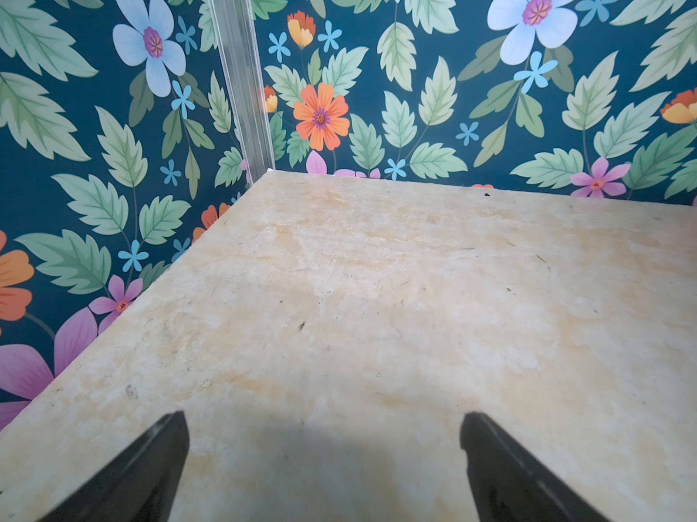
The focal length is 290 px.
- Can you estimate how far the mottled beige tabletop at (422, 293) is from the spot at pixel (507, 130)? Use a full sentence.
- In the real scene, the spot at pixel (507, 130) and the mottled beige tabletop at (422, 293) are separated by 26.4 cm, point to point.
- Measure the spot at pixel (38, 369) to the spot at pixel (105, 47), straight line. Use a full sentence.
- The estimated distance from the spot at pixel (105, 47) to the spot at pixel (38, 369) is 28.3 cm.
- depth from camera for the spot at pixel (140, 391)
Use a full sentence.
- Measured from the camera, the spot at pixel (140, 391) is 20.5 cm away.
